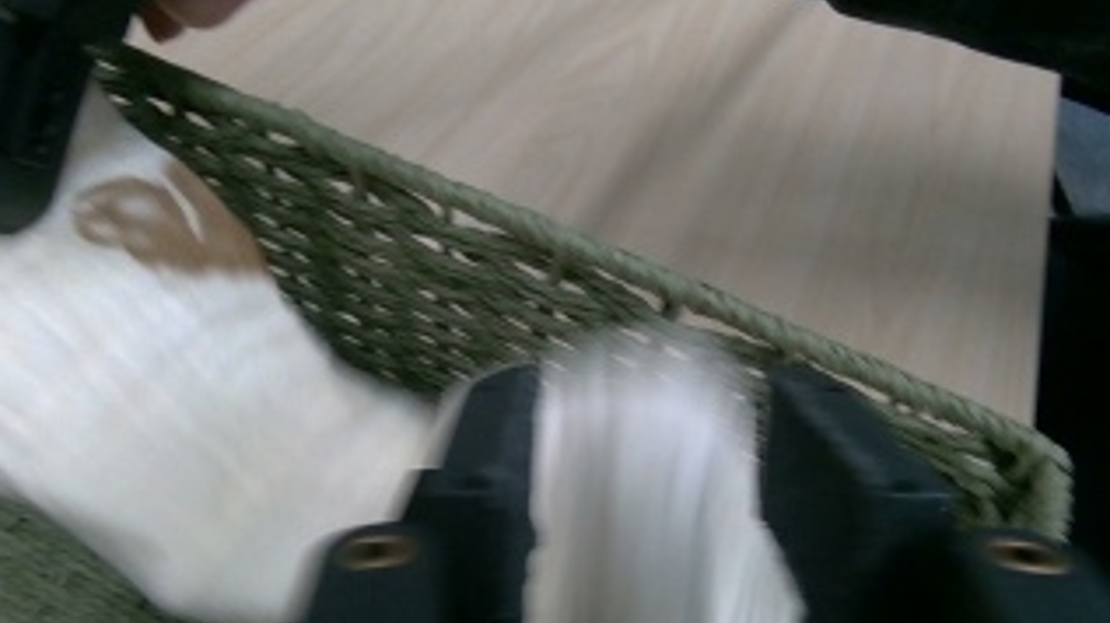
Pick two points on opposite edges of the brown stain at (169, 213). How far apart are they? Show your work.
Physical span ≈ 2.4 cm
Edge pixels: (169, 162), (169, 267)
Span in pixels = 267 - 162 = 105 px
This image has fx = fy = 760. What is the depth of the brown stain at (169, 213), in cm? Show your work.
Distance = focal length · physical span / span in pixels = 760 · 2.4 / 105 = 17.4 cm
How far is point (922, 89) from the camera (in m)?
0.443
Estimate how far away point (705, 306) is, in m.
0.163
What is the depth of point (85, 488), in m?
0.145
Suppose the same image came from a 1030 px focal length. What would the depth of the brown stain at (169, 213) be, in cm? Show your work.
Distance = focal length · physical span / span in pixels = 1030 · 2.4 / 105 = 23.5 cm
